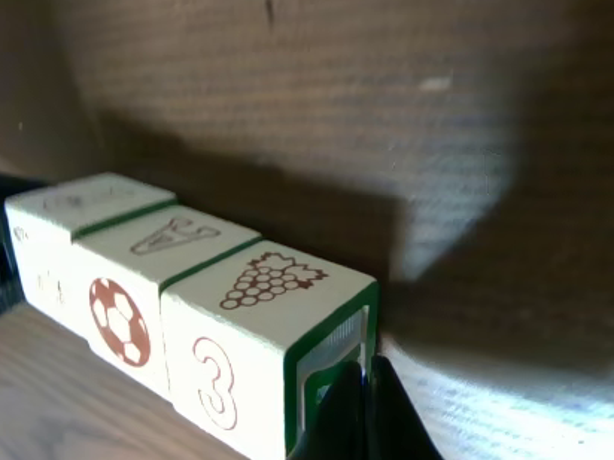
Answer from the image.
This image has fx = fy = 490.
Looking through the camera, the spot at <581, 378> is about 8.1cm away.
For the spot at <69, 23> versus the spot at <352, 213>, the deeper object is the spot at <69, 23>.
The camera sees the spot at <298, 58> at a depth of 9.6cm.
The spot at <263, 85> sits 10.3cm from the camera.
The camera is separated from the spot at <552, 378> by 8.5cm.
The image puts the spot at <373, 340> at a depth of 10.1cm.
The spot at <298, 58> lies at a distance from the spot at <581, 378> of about 8.0cm.
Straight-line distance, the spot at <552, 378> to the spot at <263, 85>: 8.1cm.
